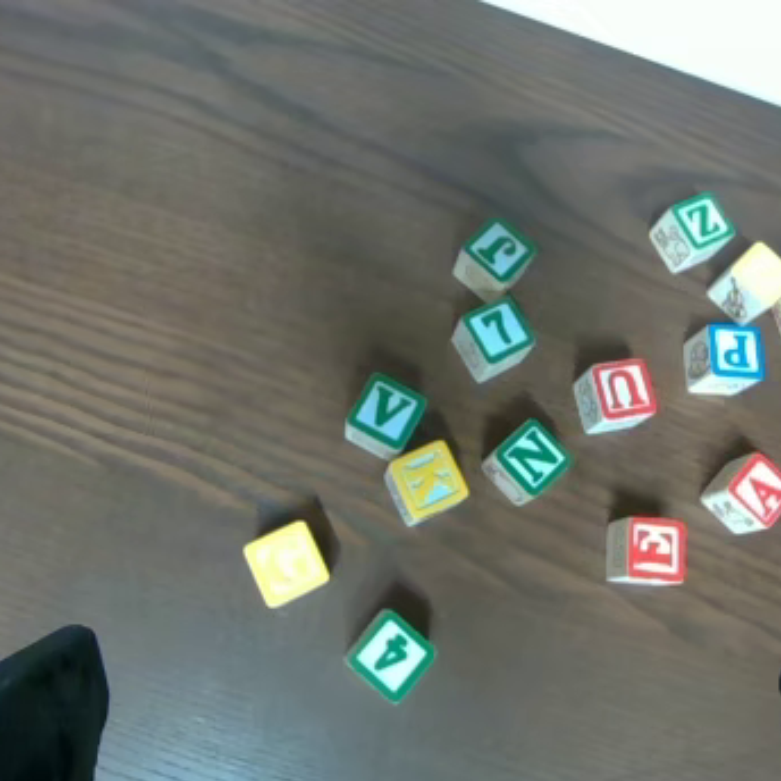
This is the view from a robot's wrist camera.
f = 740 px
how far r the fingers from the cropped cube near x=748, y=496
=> Something like 0.320 m.
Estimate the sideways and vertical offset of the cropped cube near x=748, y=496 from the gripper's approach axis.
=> Move the gripper 0.157 m right and 0.132 m down.
